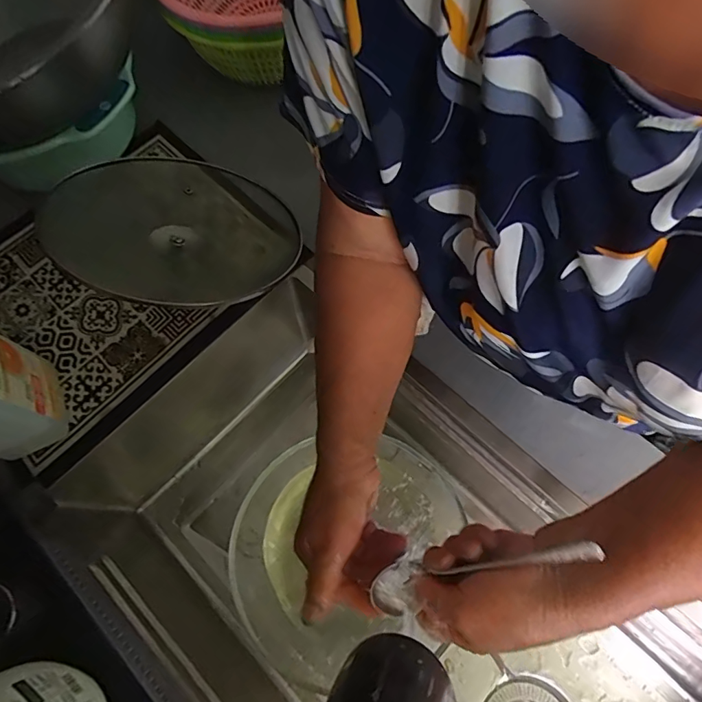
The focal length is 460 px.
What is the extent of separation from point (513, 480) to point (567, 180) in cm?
36.3

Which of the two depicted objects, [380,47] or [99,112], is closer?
[380,47]

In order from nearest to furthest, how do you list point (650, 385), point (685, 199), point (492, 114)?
point (685, 199)
point (492, 114)
point (650, 385)

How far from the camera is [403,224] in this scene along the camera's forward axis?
29.9 cm

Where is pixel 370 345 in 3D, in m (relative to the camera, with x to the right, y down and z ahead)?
(0.016, -0.005, 0.377)

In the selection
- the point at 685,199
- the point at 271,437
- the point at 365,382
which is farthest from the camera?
the point at 271,437

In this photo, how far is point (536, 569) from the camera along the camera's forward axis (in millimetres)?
302

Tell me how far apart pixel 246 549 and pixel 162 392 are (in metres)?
0.206

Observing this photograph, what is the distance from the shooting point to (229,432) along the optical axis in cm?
67.3

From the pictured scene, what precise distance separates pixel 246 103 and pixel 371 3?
50.2 cm

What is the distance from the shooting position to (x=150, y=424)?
53.0 cm

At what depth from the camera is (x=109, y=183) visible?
0.534 meters

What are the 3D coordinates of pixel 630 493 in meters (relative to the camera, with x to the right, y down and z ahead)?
(0.184, 0.094, 0.305)

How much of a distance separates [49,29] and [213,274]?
403mm

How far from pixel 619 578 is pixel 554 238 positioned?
205 millimetres

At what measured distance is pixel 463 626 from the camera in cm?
30.8

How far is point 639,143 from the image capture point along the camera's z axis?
0.537 ft

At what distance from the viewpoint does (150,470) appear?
1.960 feet

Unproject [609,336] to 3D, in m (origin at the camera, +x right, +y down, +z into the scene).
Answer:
(0.145, -0.008, 0.261)

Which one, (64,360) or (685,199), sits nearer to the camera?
(685,199)

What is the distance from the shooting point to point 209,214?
1.867ft

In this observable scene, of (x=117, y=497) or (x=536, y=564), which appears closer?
(x=536, y=564)

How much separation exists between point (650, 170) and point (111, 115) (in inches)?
21.75
